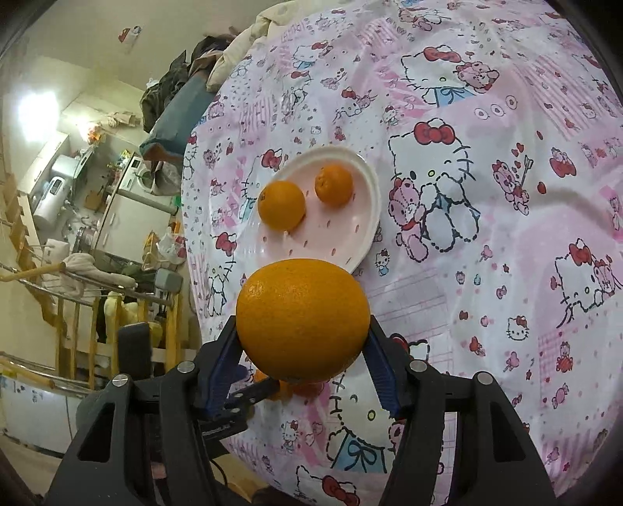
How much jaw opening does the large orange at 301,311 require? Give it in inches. 2.3 inches wide.
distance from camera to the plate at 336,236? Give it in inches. Around 10.3 inches.
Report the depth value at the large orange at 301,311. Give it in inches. It's roughly 3.6 inches from the lens.
